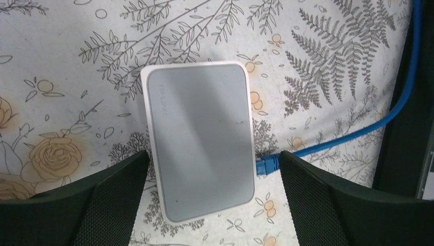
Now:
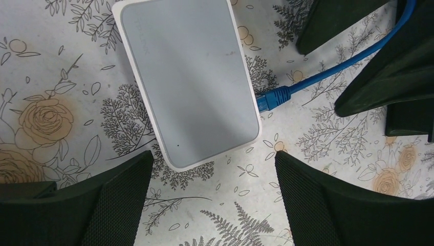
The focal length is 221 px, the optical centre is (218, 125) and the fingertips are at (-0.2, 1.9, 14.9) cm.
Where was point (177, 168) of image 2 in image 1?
[171, 222]
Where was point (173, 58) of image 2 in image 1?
[187, 121]
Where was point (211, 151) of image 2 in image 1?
[205, 209]
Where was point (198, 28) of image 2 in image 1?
[215, 97]
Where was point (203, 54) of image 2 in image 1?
[216, 120]
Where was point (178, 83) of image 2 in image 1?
[188, 144]
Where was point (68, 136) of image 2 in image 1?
[73, 174]
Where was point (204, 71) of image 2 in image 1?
[213, 136]
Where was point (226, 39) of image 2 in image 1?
[238, 109]
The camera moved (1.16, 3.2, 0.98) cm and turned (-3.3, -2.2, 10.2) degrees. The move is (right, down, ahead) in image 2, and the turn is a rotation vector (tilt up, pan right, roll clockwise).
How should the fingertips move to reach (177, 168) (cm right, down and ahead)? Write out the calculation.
Match in image 1: (171, 222)
Lens distortion: small
Corrected for the turn = (171, 222) rotated by (3.3, 2.2, -10.2) degrees = (197, 213)
Disparity in y = 213 − 168 = 45 px
Pixels from centre = 213 − 125 = 88 px
Depth = (focal length × move down − pixels from centre × move ahead) ÷ disparity = (221 × 3.2 − 88 × 0.98) ÷ 45 = (707.2 − 86.24) ÷ 45 = 620.96 ÷ 45 = 13.8 cm
Right of the camera = (x − centre x) × depth ÷ focal length = (177 − 218) × 13.8 ÷ 221 = -2.6 cm
Down from the camera = (y − centre y) × depth ÷ focal length = (168 − 125) × 13.8 ÷ 221 = 2.7 cm
From the fingertips = (right, down, depth) − fingertips = (-2.6, 2.7, 13.8) − (-0.2, 1.9, 14.9) = (-2.4, 0.8, -1.1) cm
Between the fingers? maybe
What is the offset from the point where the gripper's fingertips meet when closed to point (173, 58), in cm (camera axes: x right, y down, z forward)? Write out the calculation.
Match in image 1: (187, 121)
Lens distortion: small
Corrected for the turn = (187, 121) rotated by (3.3, 2.2, -10.2) degrees = (194, 113)
Disparity in y = 113 − 58 = 55 px
Pixels from centre = 113 − 125 = -12 px
Depth = (focal length × move down − pixels from centre × move ahead) ÷ disparity = (221 × 3.2 − (-12) × 0.98) ÷ 55 = (707.2 − (-11.76)) ÷ 55 = 718.96 ÷ 55 = 13.1 cm
Right of the camera = (x − centre x) × depth ÷ focal length = (173 − 218) × 13.1 ÷ 221 = -2.7 cm
Down from the camera = (y − centre y) × depth ÷ focal length = (58 − 125) × 13.1 ÷ 221 = -4.0 cm
From the fingertips = (right, down, depth) − fingertips = (-2.7, -4.0, 13.1) − (-0.2, 1.9, 14.9) = (-2.5, -5.9, -1.8) cm
Between the fingers? no
